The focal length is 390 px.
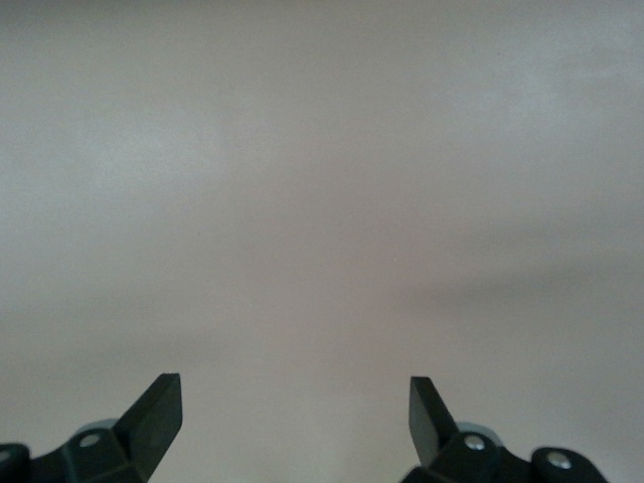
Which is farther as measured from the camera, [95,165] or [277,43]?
[95,165]

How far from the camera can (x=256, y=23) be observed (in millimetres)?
499

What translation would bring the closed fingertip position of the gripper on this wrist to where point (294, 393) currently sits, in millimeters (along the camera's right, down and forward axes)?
(-35, 171, 430)

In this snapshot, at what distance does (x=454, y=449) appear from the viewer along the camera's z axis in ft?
0.337

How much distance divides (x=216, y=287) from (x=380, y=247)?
244 millimetres

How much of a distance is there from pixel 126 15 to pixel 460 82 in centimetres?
44.5

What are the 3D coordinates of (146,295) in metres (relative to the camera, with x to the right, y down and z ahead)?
(-0.264, 0.077, 0.574)

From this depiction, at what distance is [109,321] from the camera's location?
0.585 metres

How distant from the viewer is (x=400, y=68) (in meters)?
0.503

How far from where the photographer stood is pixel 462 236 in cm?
53.8

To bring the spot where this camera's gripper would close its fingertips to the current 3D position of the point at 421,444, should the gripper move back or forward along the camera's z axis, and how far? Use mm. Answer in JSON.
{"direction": "back", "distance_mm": 33}

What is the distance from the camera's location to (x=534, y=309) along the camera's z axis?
552 millimetres

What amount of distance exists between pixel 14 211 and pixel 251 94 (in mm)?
386

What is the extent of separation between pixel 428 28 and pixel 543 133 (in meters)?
0.204

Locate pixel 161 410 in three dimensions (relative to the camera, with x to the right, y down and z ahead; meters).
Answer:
(-0.056, 0.057, 0.132)

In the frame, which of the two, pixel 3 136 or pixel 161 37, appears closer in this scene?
pixel 161 37

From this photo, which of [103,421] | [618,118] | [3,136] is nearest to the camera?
[618,118]

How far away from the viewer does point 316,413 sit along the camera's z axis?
0.598 m

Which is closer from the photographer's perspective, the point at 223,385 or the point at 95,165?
the point at 95,165

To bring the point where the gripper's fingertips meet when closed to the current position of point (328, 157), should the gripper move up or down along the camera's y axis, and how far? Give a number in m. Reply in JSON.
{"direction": "up", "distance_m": 0.175}

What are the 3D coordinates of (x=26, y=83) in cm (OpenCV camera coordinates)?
(-40.5, -21.8, 52.5)

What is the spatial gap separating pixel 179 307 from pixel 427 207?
386 millimetres

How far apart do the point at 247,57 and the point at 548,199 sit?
446mm

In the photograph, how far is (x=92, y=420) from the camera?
618 mm

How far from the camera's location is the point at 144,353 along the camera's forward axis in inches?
23.32

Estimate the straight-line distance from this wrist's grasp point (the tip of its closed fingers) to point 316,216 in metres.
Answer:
0.391

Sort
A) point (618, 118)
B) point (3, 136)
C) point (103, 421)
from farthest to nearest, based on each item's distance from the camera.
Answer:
point (103, 421)
point (3, 136)
point (618, 118)
